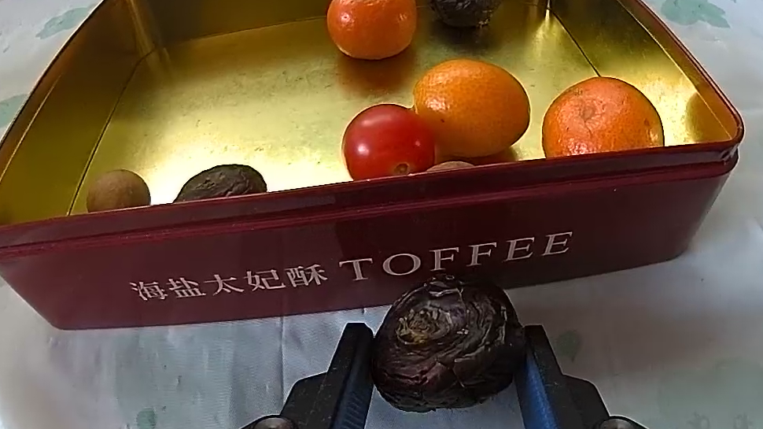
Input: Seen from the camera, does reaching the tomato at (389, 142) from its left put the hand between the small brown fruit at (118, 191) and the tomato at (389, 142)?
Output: yes
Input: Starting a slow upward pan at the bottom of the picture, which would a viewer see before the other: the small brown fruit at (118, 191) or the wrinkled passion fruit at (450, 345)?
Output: the wrinkled passion fruit
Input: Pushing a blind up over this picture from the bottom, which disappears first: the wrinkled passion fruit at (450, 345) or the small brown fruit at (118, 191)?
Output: the wrinkled passion fruit
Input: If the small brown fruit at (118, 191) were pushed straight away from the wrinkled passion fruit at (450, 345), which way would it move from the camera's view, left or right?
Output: left
